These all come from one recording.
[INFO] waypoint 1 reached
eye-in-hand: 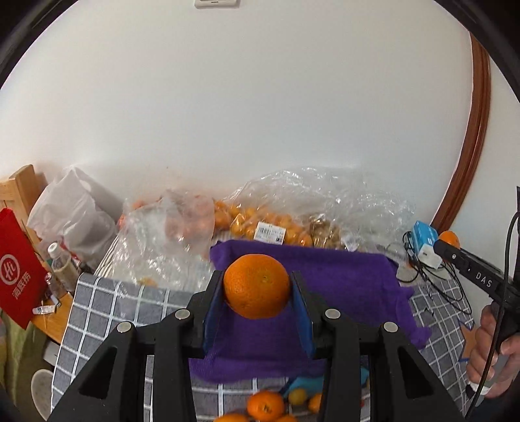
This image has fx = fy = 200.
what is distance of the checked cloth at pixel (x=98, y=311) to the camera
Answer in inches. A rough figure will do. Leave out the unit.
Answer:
8
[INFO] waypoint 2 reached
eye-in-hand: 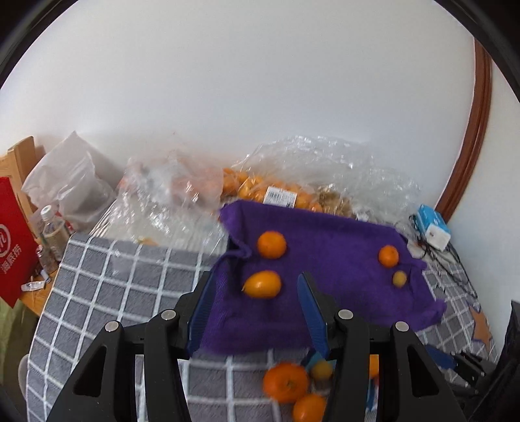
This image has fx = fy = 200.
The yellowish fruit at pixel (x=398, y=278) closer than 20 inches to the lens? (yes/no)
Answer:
Yes.
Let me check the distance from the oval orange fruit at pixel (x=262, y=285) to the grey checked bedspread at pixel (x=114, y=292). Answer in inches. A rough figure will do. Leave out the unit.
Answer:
7
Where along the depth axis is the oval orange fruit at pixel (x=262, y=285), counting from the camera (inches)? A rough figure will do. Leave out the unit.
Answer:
8
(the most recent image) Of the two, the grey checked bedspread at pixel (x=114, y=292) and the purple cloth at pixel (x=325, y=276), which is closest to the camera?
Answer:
grey checked bedspread
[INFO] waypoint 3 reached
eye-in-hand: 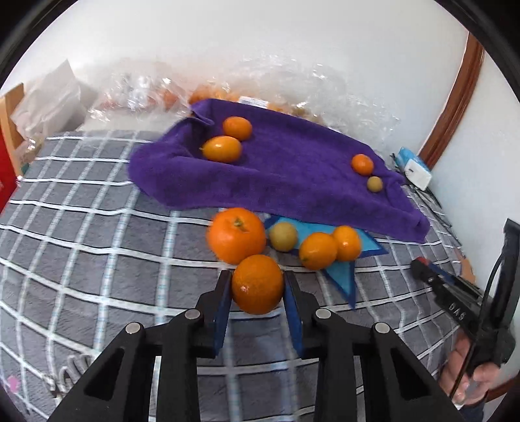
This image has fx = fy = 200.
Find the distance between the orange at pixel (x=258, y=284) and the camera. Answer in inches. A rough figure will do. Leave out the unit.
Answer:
4
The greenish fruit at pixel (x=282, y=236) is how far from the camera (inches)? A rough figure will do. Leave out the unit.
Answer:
6
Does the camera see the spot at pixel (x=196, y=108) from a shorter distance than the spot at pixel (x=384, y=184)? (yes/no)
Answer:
Yes.
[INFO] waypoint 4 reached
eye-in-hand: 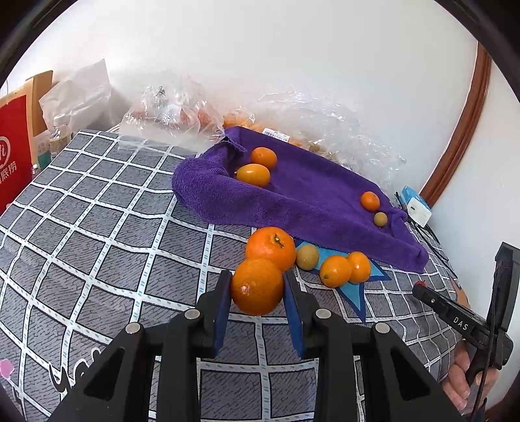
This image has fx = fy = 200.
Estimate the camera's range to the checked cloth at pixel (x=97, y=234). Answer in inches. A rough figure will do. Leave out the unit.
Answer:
5
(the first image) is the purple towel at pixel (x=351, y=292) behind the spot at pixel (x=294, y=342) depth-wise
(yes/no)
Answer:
Yes.
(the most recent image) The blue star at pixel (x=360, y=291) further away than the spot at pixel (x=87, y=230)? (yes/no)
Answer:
Yes.
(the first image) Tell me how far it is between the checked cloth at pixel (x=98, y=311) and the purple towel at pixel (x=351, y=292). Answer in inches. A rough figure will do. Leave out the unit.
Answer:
17
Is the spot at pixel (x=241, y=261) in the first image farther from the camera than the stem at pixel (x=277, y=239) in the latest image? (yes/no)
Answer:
No.
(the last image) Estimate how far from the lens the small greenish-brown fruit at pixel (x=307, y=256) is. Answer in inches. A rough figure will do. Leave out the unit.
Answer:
7
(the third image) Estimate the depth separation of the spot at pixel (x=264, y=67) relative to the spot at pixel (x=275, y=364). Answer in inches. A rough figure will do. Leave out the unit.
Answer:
8
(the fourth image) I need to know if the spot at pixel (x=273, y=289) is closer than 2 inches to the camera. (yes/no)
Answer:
No.
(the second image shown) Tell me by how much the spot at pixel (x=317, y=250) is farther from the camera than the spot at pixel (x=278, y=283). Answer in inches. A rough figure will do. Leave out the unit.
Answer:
3
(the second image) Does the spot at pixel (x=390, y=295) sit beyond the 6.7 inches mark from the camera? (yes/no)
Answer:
Yes.
